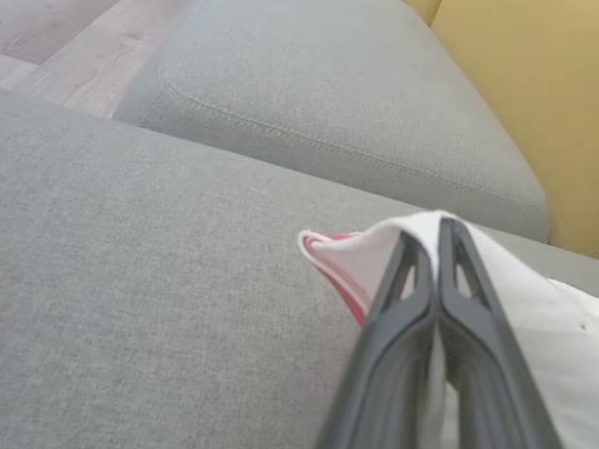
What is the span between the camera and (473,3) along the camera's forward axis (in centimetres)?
120.4

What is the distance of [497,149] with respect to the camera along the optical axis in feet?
2.280

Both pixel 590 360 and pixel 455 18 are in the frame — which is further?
pixel 455 18

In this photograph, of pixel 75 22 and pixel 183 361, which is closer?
pixel 183 361

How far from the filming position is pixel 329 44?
74.8 centimetres

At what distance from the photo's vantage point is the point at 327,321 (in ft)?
0.928

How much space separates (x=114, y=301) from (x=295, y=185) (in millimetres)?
181

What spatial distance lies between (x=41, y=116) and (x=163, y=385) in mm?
248

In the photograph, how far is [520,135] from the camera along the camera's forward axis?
841mm

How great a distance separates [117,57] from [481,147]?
3.204 feet

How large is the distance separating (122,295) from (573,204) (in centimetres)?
63.1

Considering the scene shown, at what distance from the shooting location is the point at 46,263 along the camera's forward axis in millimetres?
269

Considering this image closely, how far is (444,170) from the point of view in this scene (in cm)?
60.2

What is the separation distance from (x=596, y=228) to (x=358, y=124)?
0.367 metres

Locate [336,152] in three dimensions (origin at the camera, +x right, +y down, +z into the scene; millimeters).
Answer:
(42, -82, 574)

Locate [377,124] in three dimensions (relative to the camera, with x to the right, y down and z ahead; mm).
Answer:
(94, -122, 607)

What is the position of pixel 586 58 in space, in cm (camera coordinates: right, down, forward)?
(45.3, -26.7, 71.2)

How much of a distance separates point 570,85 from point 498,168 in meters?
0.245

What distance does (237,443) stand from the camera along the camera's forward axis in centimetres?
21.8

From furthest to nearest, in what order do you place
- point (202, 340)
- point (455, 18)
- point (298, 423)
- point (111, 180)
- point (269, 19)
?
1. point (455, 18)
2. point (269, 19)
3. point (111, 180)
4. point (202, 340)
5. point (298, 423)

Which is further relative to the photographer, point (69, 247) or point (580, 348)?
point (69, 247)

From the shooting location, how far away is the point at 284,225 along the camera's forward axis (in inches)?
13.71

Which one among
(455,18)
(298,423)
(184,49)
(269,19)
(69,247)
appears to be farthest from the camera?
(455,18)
